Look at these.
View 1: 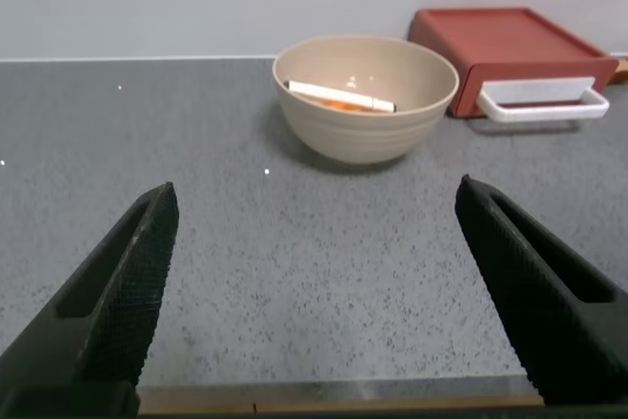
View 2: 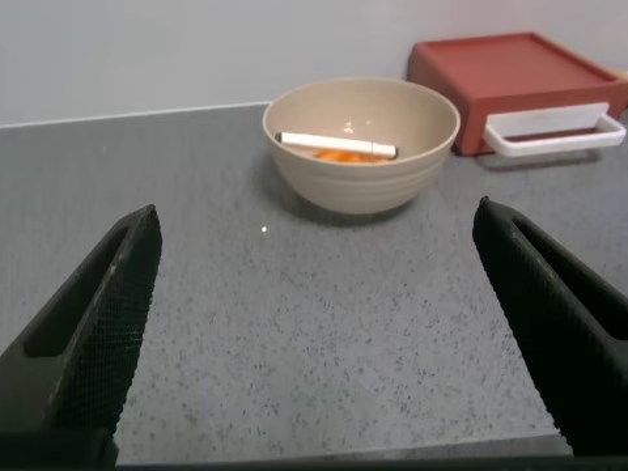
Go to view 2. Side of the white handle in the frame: right.
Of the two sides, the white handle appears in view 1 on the right.
